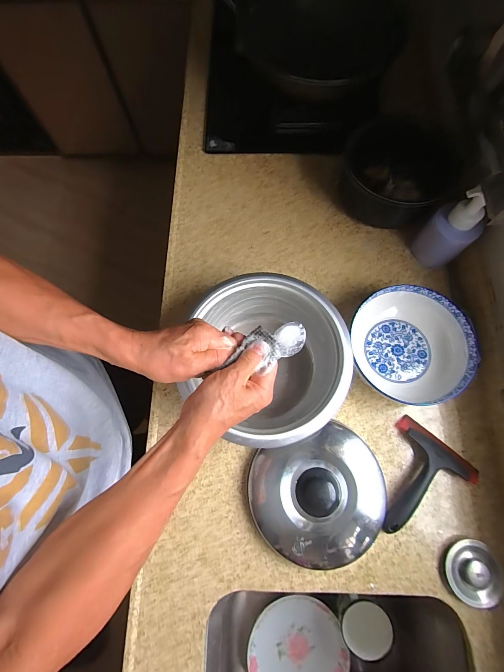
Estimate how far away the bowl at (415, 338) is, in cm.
52.8
